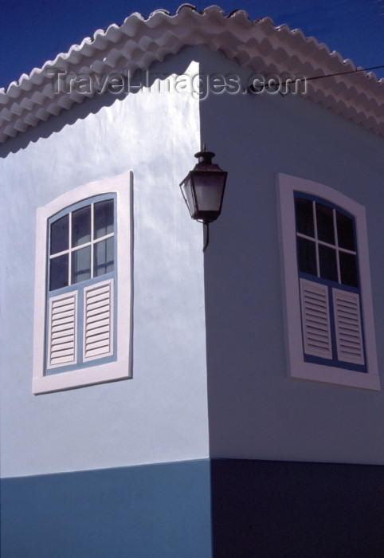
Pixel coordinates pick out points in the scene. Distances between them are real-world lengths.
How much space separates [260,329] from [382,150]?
10.1 ft

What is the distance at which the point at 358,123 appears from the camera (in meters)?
8.26

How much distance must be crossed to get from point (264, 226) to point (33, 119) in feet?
9.05

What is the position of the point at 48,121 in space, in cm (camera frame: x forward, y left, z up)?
(804, 142, 157)

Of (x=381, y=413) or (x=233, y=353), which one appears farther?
(x=381, y=413)

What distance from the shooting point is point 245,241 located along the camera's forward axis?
6660 mm

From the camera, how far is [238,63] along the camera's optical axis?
715 cm

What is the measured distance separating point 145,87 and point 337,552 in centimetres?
425

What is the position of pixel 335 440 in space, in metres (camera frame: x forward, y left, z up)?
(6.86, -1.22, -1.37)

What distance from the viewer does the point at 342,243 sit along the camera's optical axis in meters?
7.65

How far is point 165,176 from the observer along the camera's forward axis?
6.75 meters

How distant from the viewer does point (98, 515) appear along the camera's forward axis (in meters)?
6.50

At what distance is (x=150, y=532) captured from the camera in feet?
19.8

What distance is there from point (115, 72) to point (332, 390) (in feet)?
11.2

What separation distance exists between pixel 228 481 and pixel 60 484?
1.76 m

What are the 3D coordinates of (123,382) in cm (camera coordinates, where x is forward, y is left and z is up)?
(660, 56, -84)

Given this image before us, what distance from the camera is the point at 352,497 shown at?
681cm

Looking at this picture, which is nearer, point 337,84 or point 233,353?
point 233,353

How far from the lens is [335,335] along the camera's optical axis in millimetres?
7199

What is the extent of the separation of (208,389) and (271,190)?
1.97m

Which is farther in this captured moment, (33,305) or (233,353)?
(33,305)
